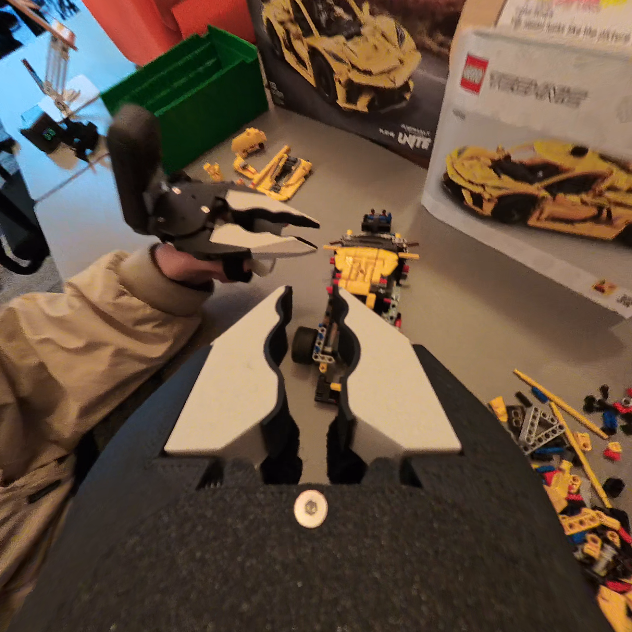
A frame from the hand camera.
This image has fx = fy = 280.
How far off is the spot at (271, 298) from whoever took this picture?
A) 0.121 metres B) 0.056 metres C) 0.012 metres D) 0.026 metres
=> A)
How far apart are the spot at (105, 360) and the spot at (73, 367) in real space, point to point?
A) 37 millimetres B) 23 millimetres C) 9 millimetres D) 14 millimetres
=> A)
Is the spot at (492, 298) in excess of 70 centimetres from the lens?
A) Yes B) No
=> B)
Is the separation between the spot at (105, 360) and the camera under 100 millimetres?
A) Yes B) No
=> B)
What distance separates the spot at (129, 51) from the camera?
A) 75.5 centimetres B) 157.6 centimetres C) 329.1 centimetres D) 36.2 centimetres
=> A)
